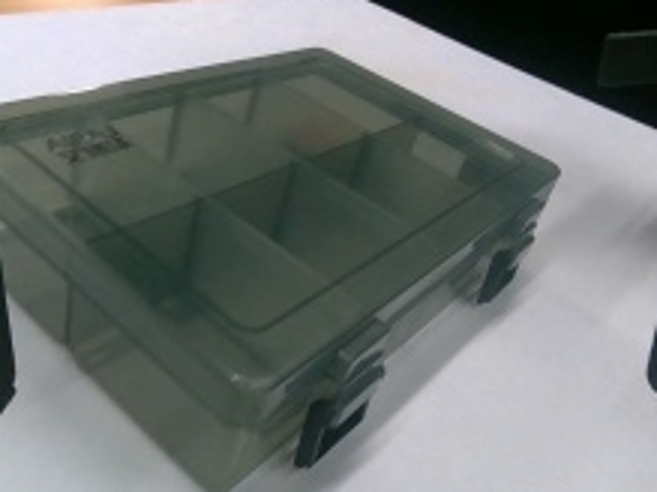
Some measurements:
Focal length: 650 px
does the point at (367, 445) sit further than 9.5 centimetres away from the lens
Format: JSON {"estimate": true}
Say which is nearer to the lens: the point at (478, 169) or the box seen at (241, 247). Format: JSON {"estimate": "box seen at (241, 247)"}
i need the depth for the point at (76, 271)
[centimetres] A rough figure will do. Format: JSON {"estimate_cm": 16}
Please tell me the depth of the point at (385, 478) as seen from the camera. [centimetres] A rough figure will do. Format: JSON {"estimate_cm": 19}
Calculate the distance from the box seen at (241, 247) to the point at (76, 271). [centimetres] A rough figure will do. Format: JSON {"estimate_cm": 4}
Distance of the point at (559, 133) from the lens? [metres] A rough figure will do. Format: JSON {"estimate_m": 0.46}
